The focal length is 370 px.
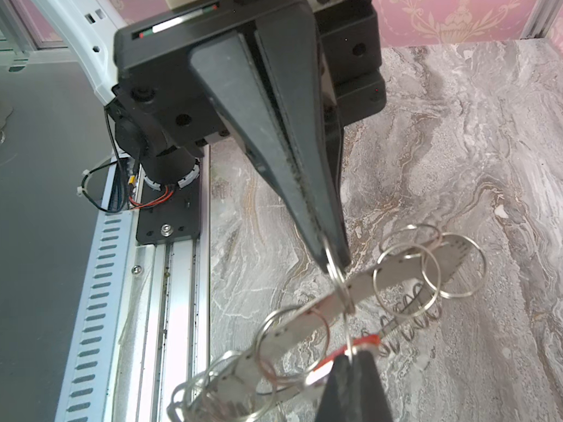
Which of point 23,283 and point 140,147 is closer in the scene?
point 140,147

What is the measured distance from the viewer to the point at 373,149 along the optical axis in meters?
0.539

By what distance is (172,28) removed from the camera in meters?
0.139

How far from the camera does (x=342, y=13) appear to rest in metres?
0.145

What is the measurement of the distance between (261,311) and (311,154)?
1.098ft

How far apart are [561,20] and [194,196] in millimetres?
821

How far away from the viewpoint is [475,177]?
0.500m

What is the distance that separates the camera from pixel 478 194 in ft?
1.591

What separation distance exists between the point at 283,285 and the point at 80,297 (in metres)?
0.213

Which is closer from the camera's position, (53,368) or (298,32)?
(298,32)

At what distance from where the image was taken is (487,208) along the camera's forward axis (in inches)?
18.62

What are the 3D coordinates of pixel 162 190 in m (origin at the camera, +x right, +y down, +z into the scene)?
(-0.147, -0.028, 0.510)

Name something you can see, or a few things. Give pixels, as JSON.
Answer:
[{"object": "red-tagged key", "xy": [368, 341]}, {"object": "keyring", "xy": [396, 284]}]

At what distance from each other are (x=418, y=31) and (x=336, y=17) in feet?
2.306

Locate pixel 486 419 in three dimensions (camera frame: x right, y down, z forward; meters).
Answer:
(0.202, 0.190, 0.353)

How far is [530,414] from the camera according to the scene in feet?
1.148

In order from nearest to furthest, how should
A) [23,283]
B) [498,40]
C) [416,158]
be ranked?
[23,283], [416,158], [498,40]

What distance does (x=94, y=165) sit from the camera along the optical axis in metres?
0.549
